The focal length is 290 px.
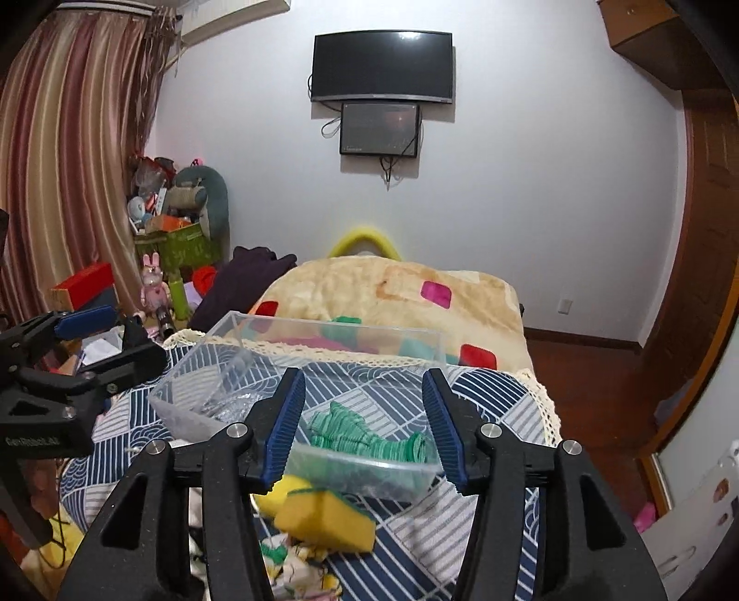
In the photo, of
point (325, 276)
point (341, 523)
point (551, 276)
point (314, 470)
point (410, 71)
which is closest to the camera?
point (341, 523)

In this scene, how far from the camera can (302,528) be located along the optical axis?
12.7cm

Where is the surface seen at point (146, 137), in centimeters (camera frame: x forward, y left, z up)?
(134.0, 156.0, 122.9)

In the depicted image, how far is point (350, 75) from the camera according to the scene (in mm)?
1092

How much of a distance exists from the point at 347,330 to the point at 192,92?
2.090m

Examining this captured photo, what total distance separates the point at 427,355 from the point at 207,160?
74.61 inches

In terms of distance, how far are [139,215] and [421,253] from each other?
179.4cm

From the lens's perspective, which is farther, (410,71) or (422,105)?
(422,105)

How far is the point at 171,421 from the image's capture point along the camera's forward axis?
0.204 metres

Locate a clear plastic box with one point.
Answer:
[194, 397]

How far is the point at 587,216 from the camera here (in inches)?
46.31

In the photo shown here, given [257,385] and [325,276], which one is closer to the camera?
[257,385]

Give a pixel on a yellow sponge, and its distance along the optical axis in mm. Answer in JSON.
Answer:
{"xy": [323, 517], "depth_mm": 130}

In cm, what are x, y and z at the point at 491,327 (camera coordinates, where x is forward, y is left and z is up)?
(66.8, -32.6, -5.2)

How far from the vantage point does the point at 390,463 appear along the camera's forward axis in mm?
159

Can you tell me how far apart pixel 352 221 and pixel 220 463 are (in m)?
1.550

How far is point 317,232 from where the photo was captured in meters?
1.592

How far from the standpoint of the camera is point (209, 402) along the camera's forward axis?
274mm

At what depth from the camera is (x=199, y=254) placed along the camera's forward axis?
58.98 inches
